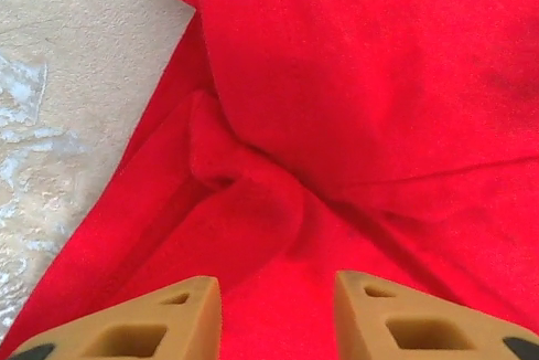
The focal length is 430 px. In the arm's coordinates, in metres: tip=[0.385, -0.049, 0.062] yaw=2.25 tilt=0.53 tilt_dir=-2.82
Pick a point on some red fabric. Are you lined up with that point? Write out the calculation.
Red fabric: pixel (388, 168)
Spot straight below the gripper: (249, 254)
Error right in the picture ≈ 0.039 m
Error up in the picture ≈ 0.026 m
Picture right, in the arm's axes = (cos(yaw), sin(yaw)) = (cos(2.25), sin(2.25)) = (-0.628, 0.778)
Picture up, in the arm's axes = (-sin(yaw), cos(yaw)) = (-0.778, -0.628)
Move = error right · picture right + error up · picture up = 0.039 · (-0.628, 0.778) + 0.026 · (-0.778, -0.628) = (-0.045, 0.014) m
Goal = tip + move = (0.385, -0.049) + (-0.045, 0.014) = (0.340, -0.035) m
Length of the move = √((-0.045)² + 0.014²) = 0.047 m
Lined up (within 0.02 m)? 0.047 ≥ 0.02, so no
